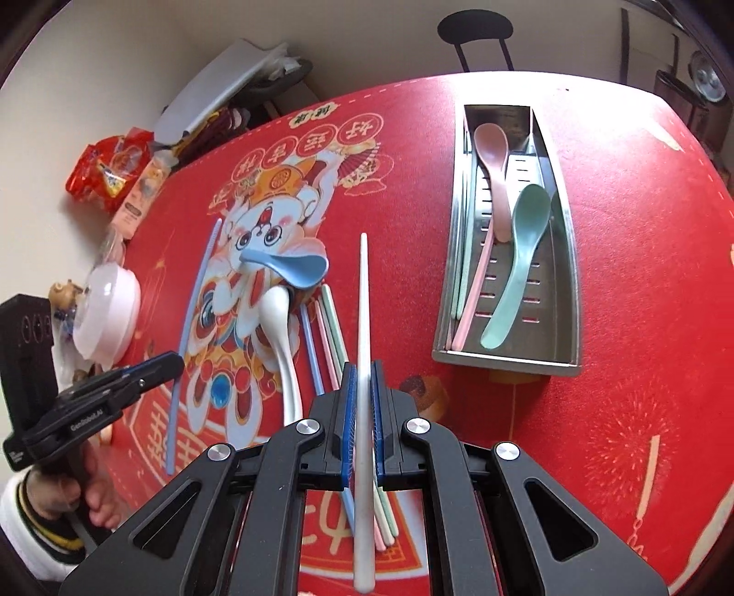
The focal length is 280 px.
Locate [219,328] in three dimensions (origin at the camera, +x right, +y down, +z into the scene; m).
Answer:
(-0.169, 0.027, 0.309)

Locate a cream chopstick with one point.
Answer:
(364,298)

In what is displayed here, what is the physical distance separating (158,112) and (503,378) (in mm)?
1271

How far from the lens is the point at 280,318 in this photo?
0.26 meters

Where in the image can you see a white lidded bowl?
(108, 303)

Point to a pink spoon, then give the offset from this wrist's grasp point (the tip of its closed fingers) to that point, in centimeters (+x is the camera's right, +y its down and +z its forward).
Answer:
(493, 151), offset (13.5, -19.5, 11.0)

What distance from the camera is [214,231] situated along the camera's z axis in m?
0.40

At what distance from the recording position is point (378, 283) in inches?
9.87

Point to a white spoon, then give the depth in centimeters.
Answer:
(280, 330), 25.6 centimeters

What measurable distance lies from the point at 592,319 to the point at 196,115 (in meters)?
1.10

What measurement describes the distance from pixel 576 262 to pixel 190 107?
1.13 m

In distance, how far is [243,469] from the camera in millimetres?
65

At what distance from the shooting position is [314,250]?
0.29 metres

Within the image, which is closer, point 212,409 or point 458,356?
point 458,356

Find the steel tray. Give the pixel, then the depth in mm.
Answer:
(567, 257), 166 mm

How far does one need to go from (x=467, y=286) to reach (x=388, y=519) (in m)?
0.19

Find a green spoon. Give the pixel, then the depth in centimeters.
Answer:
[523, 257], 19.1 centimeters

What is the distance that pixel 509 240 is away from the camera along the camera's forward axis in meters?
0.21

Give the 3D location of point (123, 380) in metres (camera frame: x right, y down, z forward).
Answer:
(-0.163, 0.052, 0.138)

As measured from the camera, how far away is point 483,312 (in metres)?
0.20

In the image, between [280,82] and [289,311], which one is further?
[280,82]

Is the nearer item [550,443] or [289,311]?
[550,443]

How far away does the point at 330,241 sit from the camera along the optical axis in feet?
0.95
